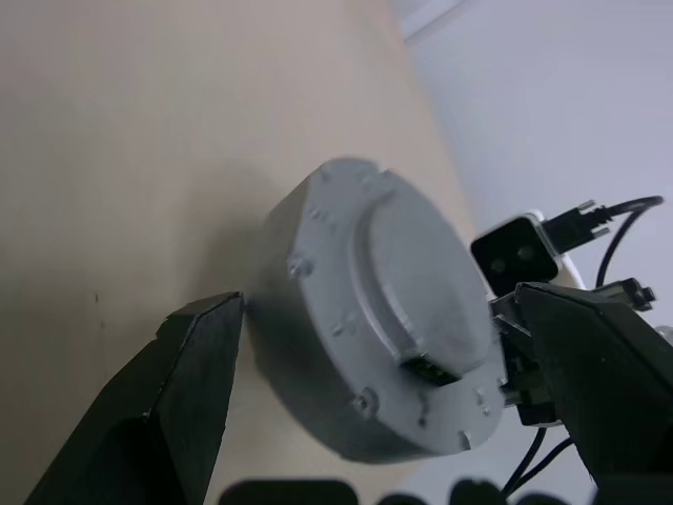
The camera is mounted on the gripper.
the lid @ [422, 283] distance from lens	10 centimetres
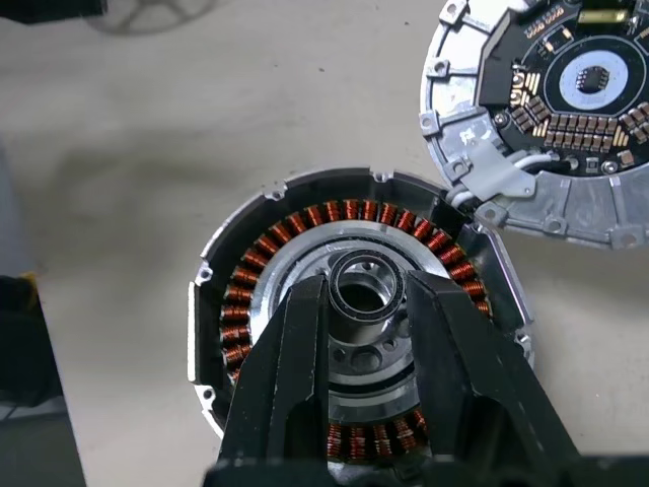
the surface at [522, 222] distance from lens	11 centimetres
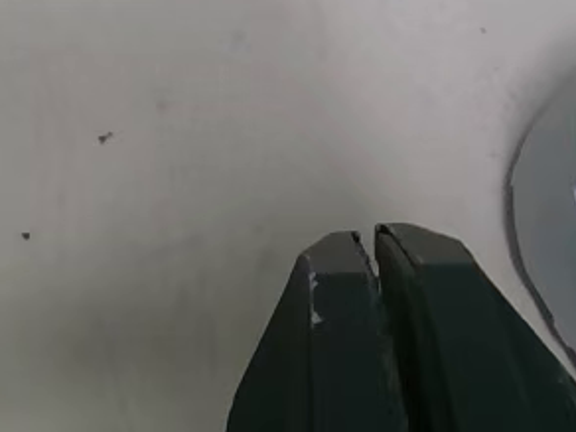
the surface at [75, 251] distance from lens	12 centimetres
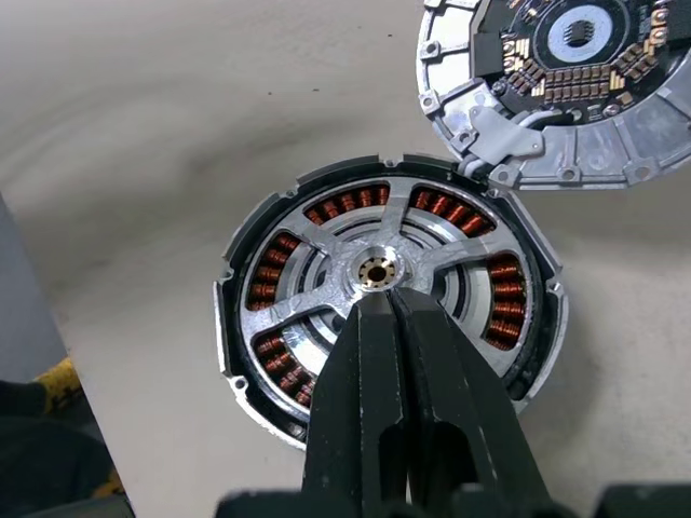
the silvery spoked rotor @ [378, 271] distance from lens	11 centimetres
